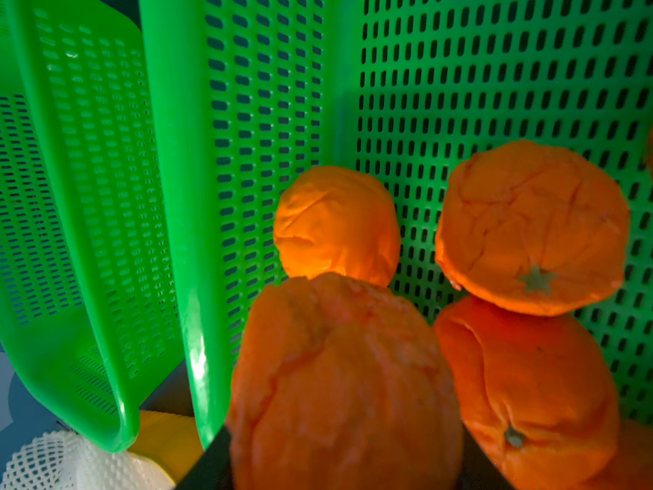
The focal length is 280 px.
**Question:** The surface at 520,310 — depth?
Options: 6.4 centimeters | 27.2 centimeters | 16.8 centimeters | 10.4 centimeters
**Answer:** 10.4 centimeters

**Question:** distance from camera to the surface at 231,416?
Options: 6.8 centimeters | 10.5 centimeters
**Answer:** 6.8 centimeters

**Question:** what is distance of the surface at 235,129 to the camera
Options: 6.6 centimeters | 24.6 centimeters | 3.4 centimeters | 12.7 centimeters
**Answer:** 12.7 centimeters

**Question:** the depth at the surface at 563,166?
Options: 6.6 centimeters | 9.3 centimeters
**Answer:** 9.3 centimeters

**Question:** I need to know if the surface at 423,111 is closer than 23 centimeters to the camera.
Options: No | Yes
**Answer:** Yes

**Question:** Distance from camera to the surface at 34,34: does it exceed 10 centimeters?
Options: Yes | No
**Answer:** Yes

